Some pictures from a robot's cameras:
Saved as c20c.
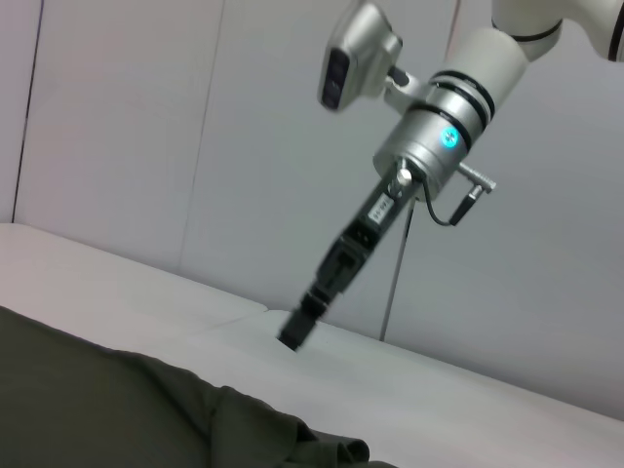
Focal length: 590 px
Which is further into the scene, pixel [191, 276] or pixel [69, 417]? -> pixel [191, 276]
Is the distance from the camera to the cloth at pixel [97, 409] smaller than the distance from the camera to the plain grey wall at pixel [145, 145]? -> yes
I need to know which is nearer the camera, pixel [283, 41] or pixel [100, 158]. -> pixel [283, 41]
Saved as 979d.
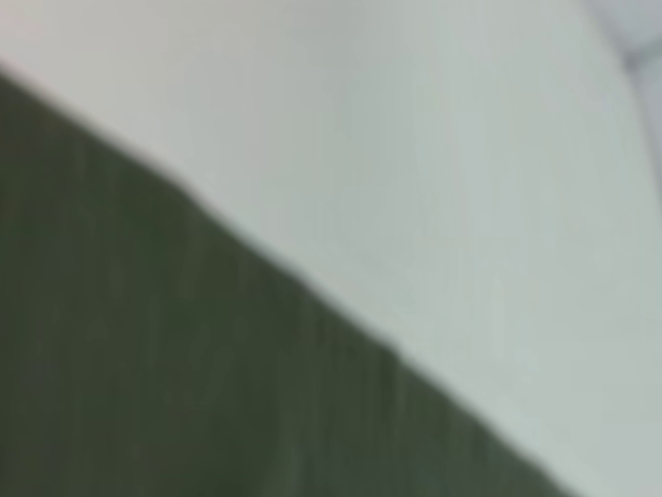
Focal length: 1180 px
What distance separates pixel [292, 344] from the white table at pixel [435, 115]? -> 307 mm
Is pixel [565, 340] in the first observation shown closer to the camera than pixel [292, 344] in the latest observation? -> no
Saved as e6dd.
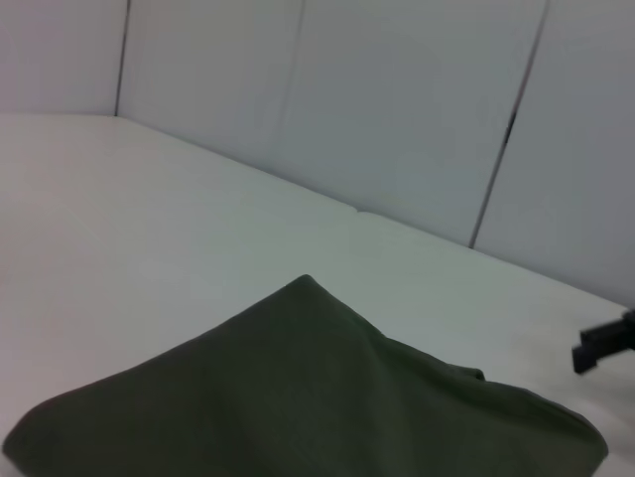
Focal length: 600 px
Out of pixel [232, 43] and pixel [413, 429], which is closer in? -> pixel [413, 429]
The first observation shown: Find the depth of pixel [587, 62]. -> 744 mm
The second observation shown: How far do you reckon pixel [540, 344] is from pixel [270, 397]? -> 324 mm
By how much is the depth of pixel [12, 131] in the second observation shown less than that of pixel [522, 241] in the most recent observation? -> 495 mm
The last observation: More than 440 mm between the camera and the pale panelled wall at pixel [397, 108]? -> yes
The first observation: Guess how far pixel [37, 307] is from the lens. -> 715 mm
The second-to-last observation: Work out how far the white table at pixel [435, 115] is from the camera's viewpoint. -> 715 mm
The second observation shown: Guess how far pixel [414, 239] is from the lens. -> 596 mm
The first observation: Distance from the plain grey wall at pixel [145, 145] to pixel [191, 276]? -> 237 mm
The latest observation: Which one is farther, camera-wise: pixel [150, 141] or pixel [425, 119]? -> pixel [150, 141]
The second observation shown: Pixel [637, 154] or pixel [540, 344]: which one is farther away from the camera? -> pixel [637, 154]
